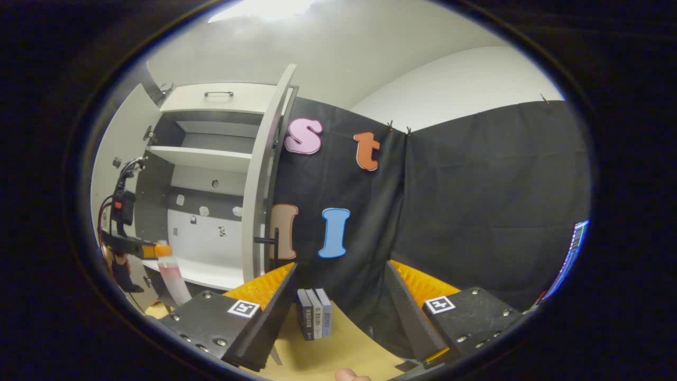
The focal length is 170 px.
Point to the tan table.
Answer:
[338,350]

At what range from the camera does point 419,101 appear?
1190 mm

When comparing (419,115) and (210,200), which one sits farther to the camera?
(419,115)

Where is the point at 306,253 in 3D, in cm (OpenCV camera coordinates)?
(-17.0, 35.1, 83.6)

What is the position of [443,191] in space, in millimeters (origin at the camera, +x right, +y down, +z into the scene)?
(610, -17, 859)

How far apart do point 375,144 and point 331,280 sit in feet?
3.244

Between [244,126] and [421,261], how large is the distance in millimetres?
1163

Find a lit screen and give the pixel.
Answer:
[574, 254]

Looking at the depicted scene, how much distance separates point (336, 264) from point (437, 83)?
181.9cm

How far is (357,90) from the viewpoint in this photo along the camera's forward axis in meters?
1.879

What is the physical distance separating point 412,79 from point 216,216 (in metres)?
2.077

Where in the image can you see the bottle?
[174,275]

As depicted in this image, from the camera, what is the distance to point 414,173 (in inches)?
41.56

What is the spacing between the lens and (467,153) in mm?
755

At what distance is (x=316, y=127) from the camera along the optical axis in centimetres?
87.0

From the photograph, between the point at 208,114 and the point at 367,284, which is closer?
the point at 208,114

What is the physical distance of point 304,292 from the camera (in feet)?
1.808

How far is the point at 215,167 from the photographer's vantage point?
519mm

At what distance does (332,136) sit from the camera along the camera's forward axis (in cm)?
92.9
